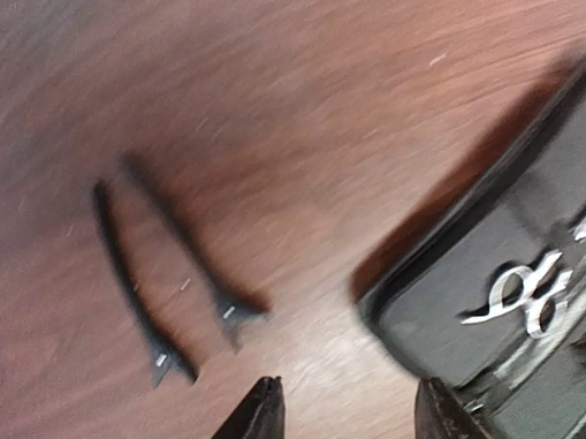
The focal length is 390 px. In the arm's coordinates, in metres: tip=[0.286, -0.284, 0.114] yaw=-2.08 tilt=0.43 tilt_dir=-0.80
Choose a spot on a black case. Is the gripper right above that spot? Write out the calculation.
Black case: pixel (549, 396)
Spot straight below the gripper: (323, 296)
Offset right in the image ≈ 0.140 m
Offset up in the image ≈ -0.074 m
Image right, in the arm's axes = (cos(yaw), sin(yaw)) = (cos(-2.08), sin(-2.08)) = (-0.487, -0.873)
Image up, in the arm's axes = (-sin(yaw), cos(yaw)) = (0.873, -0.487)
Move = offset right × image right + offset up × image up = 0.140 × (-0.487, -0.873) + (-0.074) × (0.873, -0.487) = (-0.133, -0.086) m
Target = tip + move = (0.286, -0.284) + (-0.133, -0.086) = (0.153, -0.370) m
Distance to move = √((-0.133)² + (-0.086)²) = 0.158 m
Lined up (within 0.02 m)? 0.158 ≥ 0.02, so no
